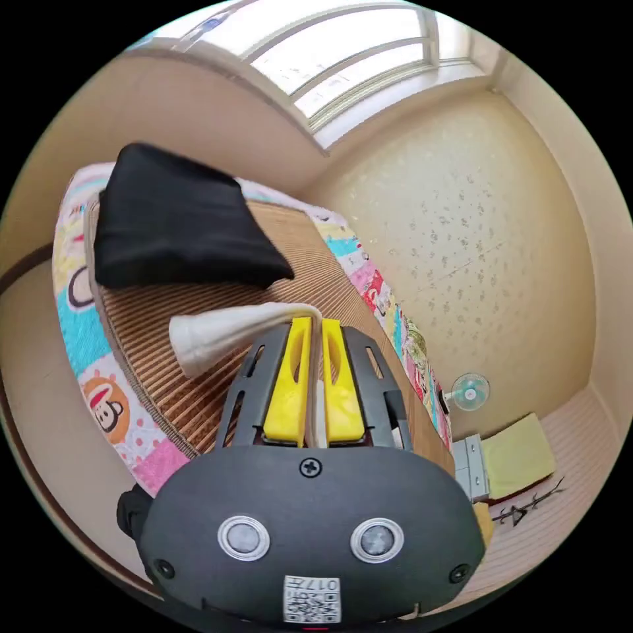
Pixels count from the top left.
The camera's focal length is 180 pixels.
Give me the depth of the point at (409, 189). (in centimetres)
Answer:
142 cm
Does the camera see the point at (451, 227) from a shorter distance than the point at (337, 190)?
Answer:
yes
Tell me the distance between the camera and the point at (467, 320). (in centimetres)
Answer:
165 cm
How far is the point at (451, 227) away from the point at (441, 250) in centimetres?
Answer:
26 cm
